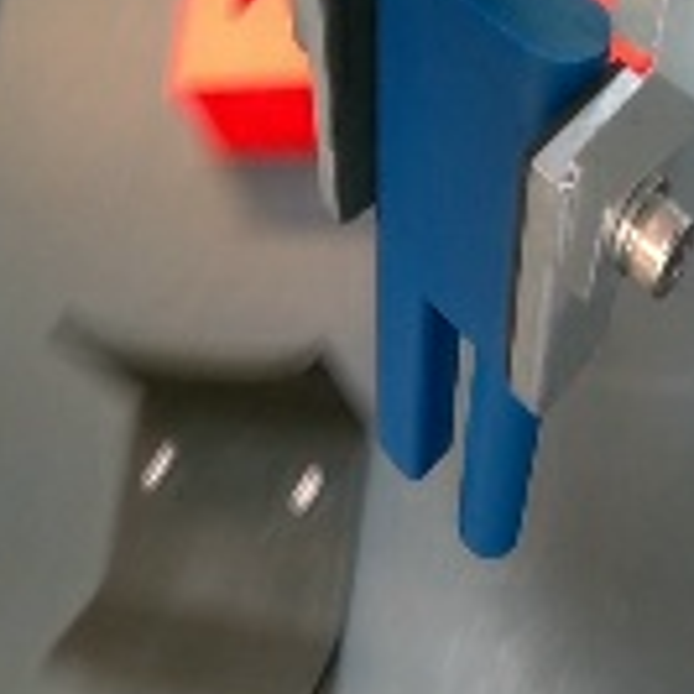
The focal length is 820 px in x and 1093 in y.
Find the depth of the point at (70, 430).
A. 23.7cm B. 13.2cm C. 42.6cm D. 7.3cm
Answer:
C
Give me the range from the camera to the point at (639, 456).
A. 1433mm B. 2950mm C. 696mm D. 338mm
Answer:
D
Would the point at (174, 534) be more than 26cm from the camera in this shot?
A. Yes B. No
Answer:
A
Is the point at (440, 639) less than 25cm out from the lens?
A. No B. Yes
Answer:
A
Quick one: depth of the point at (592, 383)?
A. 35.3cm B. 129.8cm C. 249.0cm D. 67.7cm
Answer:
A
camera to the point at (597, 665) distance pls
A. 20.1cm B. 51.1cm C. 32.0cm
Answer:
C
